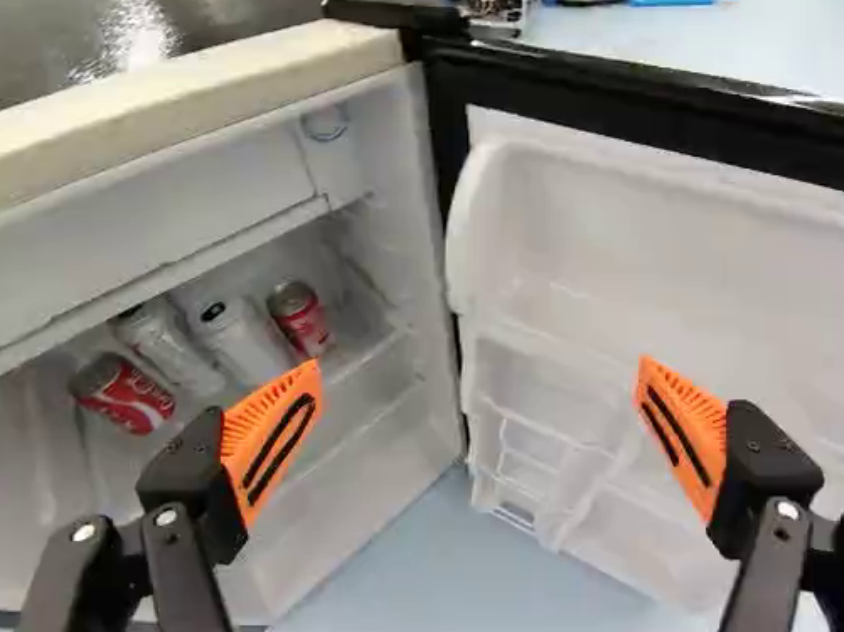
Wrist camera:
Can you estimate how wide the cans actually is? In inches, please. Just the number.

2.4

